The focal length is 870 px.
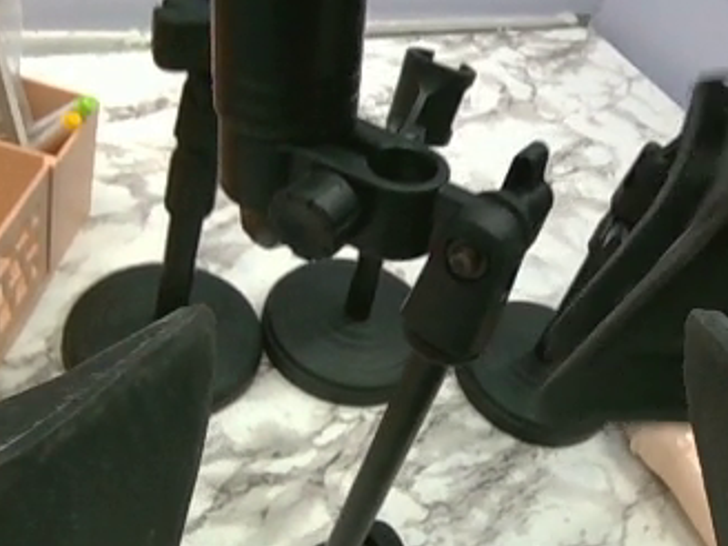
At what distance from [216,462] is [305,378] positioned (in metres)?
0.071

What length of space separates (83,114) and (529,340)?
307 millimetres

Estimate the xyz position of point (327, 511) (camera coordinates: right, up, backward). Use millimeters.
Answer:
(-18, -127, -480)

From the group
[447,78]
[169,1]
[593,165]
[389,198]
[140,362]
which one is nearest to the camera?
[140,362]

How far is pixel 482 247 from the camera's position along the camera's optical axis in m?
0.177

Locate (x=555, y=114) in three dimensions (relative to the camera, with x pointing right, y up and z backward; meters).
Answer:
(0.190, 0.157, -0.837)

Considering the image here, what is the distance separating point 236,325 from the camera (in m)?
0.534

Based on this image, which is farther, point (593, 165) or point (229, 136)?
point (593, 165)

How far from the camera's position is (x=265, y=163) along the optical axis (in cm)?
19.2

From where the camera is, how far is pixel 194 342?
5.64 inches

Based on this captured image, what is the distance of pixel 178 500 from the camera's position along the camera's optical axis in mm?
138

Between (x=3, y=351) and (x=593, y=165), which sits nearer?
(x=3, y=351)

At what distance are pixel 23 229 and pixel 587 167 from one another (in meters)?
0.494

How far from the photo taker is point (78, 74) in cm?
69.3

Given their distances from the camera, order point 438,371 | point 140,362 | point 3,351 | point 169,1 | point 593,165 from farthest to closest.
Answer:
1. point 593,165
2. point 3,351
3. point 169,1
4. point 438,371
5. point 140,362

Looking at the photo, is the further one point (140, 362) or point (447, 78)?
point (447, 78)

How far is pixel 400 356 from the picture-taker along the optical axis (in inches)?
21.50

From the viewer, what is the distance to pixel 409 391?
0.707ft

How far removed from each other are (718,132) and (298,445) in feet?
0.994

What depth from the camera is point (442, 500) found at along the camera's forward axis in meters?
0.500

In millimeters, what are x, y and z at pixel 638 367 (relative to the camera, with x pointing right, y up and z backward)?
(79, -27, -245)

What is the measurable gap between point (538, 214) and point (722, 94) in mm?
148

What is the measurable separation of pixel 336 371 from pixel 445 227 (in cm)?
35.3
